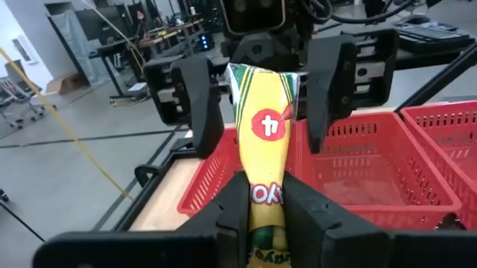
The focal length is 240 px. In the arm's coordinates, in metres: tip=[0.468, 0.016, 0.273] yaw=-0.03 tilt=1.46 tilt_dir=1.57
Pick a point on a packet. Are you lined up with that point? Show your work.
Packet: pixel (266, 161)
Spot straight below the gripper: (262, 178)
Gap right in the picture ≈ 0.003 m
Gap up in the picture ≈ -0.010 m (measured parallel to the ground, though from here the point appears above the landing spot)
Picture right, in the arm's axes = (cos(yaw), sin(yaw)) = (cos(-0.03), sin(-0.03)) = (1.000, -0.030)
Picture up, in the arm's axes = (-sin(yaw), cos(yaw)) = (0.030, 1.000)
Move = gap right × picture right + gap up × picture up = 0.003 × (1.000, -0.030) + (-0.010) × (0.030, 1.000) = (0.003, -0.010) m
Target = tip + move = (0.468, 0.016) + (0.003, -0.010) = (0.471, 0.006) m
Distance to move = √(0.003² + (-0.010)²) = 0.010 m
Lined up (within 0.02 m)? 0.010 < 0.02, so yes
